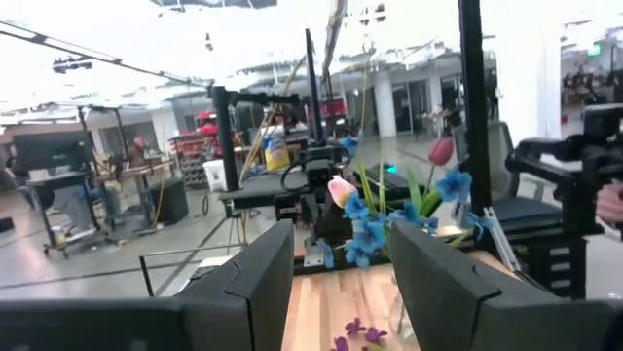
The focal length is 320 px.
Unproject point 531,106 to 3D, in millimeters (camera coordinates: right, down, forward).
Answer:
(2500, -832, 3602)

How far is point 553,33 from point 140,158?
5372 millimetres

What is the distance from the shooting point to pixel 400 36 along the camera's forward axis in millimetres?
4130

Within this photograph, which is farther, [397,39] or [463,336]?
[397,39]

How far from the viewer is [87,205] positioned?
4.009 metres

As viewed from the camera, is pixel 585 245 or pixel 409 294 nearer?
pixel 409 294

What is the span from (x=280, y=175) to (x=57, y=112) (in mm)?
4485

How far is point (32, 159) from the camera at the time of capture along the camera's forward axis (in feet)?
11.954

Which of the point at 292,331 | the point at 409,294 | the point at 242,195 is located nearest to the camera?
the point at 409,294

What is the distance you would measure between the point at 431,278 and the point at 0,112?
5.652 meters

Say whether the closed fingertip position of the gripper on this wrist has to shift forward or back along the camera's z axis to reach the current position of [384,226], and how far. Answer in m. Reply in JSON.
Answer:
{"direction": "forward", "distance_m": 0.263}

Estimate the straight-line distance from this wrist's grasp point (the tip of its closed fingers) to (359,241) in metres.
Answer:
0.253

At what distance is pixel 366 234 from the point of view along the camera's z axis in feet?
1.147

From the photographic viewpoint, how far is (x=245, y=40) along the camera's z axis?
4.357m

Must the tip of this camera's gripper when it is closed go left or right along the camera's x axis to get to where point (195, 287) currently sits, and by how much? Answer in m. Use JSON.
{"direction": "left", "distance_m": 0.034}

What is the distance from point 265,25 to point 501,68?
9.985 feet

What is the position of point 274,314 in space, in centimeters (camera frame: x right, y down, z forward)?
(-1.0, 3.3, 7.7)

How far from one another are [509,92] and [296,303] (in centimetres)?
397.8

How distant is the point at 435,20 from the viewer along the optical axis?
4.026 meters

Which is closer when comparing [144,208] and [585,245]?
[585,245]

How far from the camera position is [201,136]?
4741 mm

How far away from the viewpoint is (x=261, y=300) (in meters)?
0.064

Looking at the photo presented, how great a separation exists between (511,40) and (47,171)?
5.636m

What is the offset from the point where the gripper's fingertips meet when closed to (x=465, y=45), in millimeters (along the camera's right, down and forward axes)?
(324, -314, 582)

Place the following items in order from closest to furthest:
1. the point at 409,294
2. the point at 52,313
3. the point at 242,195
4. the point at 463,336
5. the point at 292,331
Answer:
the point at 52,313, the point at 463,336, the point at 409,294, the point at 292,331, the point at 242,195

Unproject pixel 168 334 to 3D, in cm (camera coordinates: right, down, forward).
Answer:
(-1.6, 1.8, 3.5)

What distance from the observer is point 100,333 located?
35 millimetres
